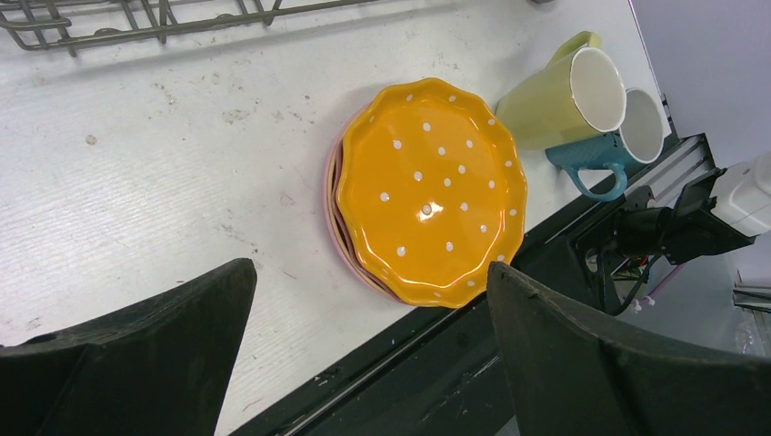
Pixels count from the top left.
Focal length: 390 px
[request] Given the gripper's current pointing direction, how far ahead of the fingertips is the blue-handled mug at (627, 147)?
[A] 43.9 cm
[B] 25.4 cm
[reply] [B] 25.4 cm
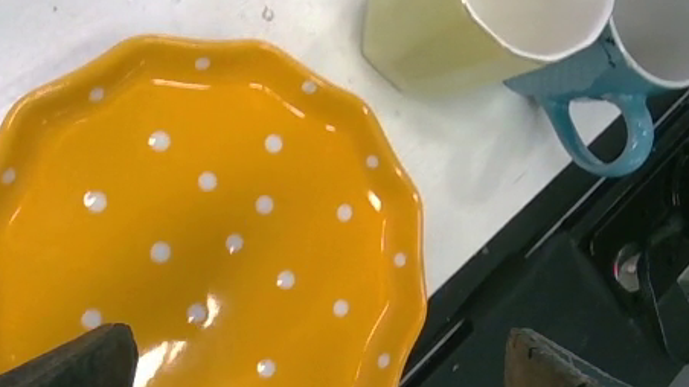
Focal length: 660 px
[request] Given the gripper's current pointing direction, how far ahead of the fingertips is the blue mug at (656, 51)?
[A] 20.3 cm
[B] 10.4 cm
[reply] [A] 20.3 cm
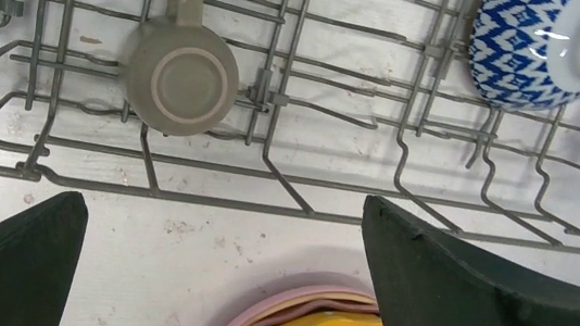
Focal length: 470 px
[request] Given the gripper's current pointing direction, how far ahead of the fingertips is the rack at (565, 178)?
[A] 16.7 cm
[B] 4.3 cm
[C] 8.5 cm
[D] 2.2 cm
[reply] [A] 16.7 cm
